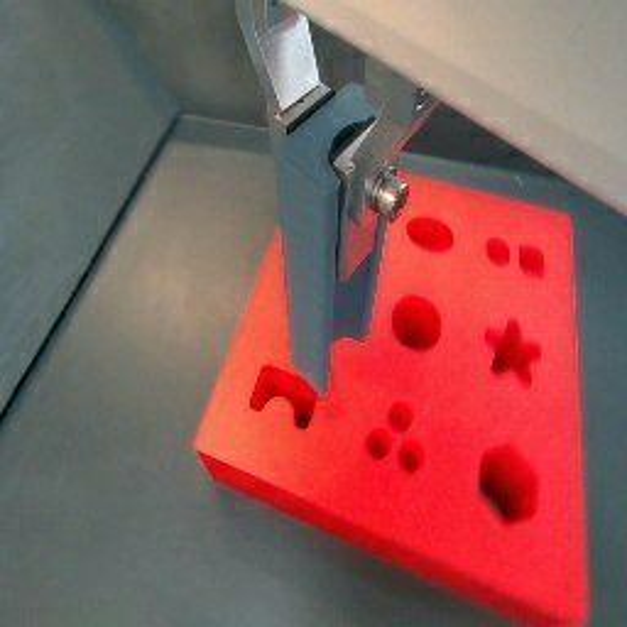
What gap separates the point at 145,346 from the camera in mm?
335

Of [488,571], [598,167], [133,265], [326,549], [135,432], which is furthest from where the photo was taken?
[133,265]

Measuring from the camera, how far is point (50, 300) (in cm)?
34.4

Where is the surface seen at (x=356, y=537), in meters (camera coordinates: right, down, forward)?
(0.031, 0.106, 0.240)

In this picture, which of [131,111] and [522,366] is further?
[131,111]

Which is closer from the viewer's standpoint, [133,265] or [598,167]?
[598,167]

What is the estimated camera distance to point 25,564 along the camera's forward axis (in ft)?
0.859

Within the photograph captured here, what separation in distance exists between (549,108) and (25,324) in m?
0.390

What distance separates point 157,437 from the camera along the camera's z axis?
29.8 centimetres

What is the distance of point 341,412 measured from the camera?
24.7cm

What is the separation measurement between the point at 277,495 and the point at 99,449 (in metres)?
0.152

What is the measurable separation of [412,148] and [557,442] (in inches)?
10.96

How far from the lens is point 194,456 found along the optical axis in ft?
0.952

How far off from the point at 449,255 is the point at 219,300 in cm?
20.1

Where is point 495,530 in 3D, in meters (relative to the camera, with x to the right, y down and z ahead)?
(0.106, 0.091, 0.213)

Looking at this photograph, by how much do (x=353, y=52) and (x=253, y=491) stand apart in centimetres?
33.1

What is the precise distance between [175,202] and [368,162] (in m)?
0.344

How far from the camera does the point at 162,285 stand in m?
0.363

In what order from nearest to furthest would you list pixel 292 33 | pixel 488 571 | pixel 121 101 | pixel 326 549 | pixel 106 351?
pixel 292 33
pixel 488 571
pixel 326 549
pixel 106 351
pixel 121 101

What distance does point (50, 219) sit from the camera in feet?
1.173

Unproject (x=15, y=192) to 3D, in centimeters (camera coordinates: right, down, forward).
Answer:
(-26.4, -8.2, 34.3)

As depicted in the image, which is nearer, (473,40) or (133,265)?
(473,40)

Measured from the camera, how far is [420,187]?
0.332 metres
